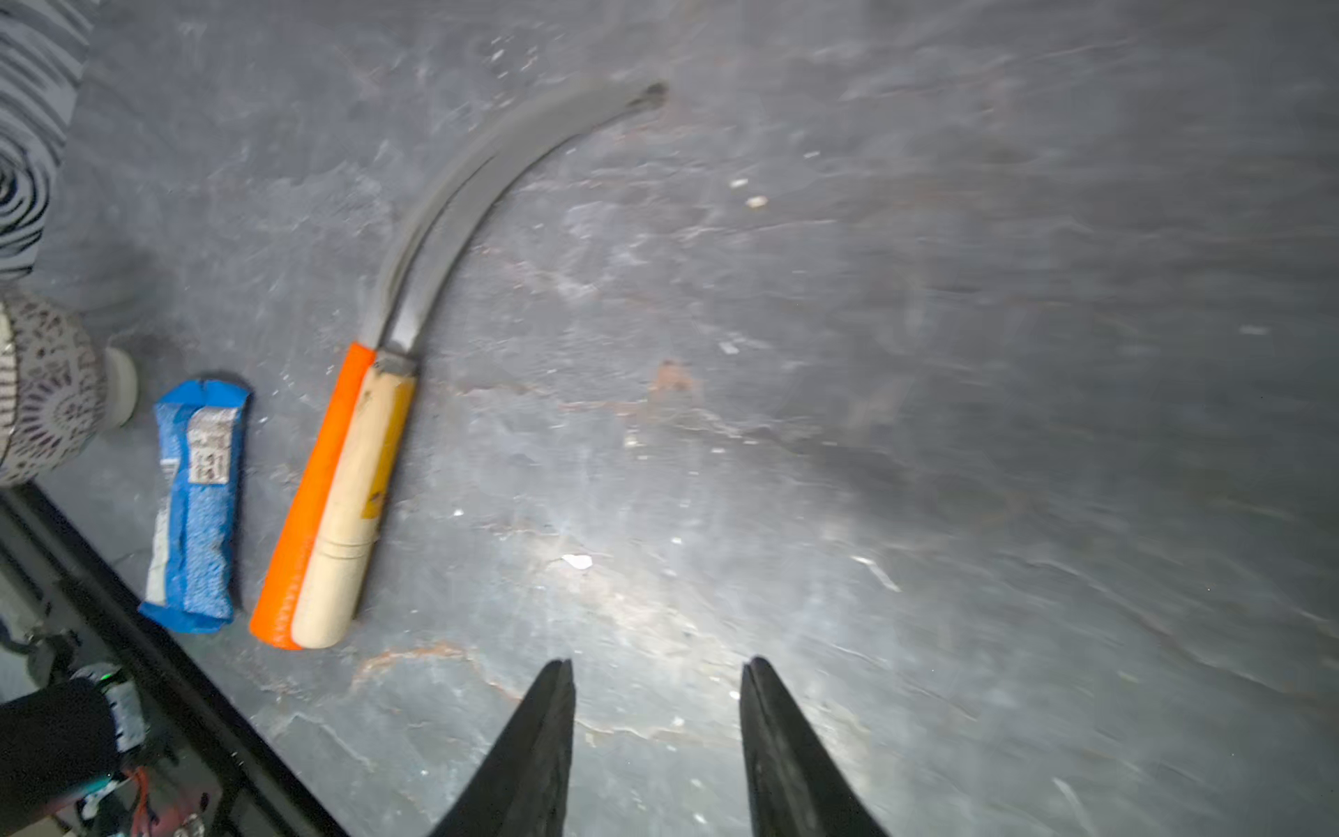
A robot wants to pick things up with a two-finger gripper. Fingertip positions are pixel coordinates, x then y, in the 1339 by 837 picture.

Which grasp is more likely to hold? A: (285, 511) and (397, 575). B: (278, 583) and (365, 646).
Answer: A

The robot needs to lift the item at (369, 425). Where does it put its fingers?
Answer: [[302, 458], [388, 613]]

